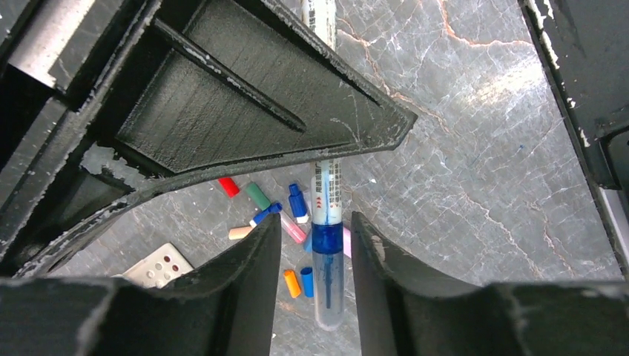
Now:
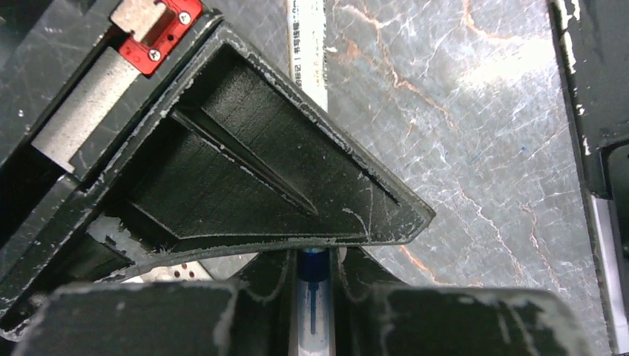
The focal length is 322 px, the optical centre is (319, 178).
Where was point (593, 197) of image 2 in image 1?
[601, 189]
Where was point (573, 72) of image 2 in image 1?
[557, 67]
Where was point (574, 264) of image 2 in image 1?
[595, 262]
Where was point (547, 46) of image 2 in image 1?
[527, 46]
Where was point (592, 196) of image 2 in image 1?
[600, 188]
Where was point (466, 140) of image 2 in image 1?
[464, 143]
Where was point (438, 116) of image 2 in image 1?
[433, 122]
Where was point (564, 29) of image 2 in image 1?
[541, 28]
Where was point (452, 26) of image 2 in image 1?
[435, 37]
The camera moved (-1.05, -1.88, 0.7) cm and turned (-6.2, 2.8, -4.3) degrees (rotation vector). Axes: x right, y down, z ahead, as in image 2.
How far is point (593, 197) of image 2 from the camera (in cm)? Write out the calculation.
In image 1: (601, 189)
Lens distortion: small
With the camera's turn undone = (601, 189) rotated by (6.2, -2.8, 4.3) degrees = (574, 174)
Shift in y = 174 - 197 = -23 px
Pixels from centre = 174 - 178 = -4 px
Depth = (focal length × move down - pixels from centre × move ahead) / shift = (322 × (-1.88) - (-4) × 0.7) / (-23) = (-605.36 - (-2.8)) / (-23) = -602.56 / (-23) = 26.2 cm
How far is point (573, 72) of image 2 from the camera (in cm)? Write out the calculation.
In image 1: (557, 67)
Lens distortion: small
With the camera's turn undone = (557, 67) rotated by (6.2, -2.8, 4.3) degrees = (551, 49)
Shift in y = 49 - 72 = -23 px
Pixels from centre = 49 - 178 = -129 px
Depth = (focal length × move down - pixels from centre × move ahead) / shift = (322 × (-1.88) - (-129) × 0.7) / (-23) = (-605.36 - (-90.3)) / (-23) = -515.06 / (-23) = 22.4 cm
